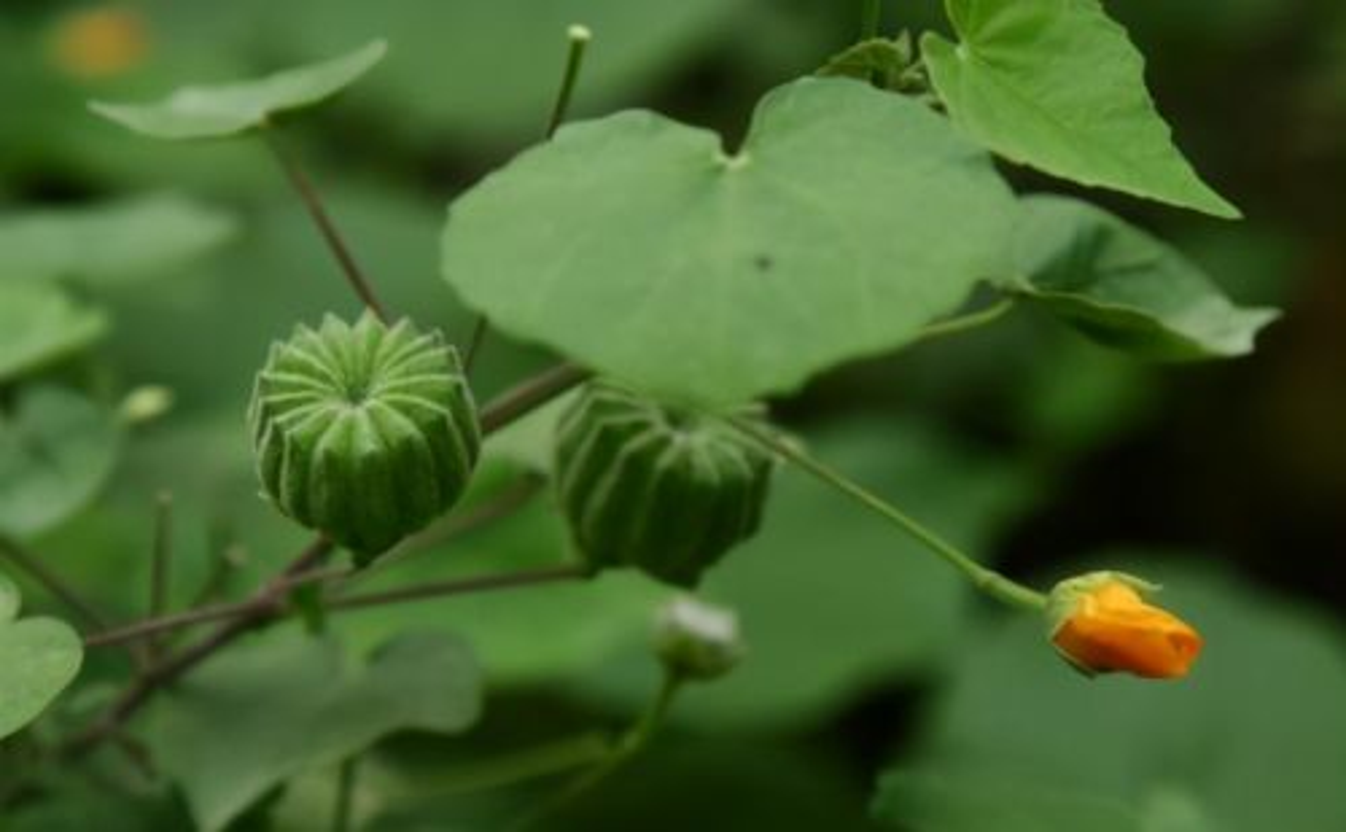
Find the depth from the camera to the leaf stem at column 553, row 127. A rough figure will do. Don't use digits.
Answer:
Three hundred twenty millimetres
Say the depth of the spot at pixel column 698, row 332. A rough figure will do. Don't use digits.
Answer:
Two hundred eighty-five millimetres
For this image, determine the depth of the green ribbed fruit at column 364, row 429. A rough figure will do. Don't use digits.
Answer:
Three hundred thirteen millimetres
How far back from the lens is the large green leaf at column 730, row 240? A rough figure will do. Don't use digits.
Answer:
Two hundred ninety-two millimetres
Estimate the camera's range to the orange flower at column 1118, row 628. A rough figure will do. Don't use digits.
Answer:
Three hundred seventeen millimetres
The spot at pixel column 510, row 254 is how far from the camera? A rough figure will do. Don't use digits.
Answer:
Two hundred ninety-three millimetres
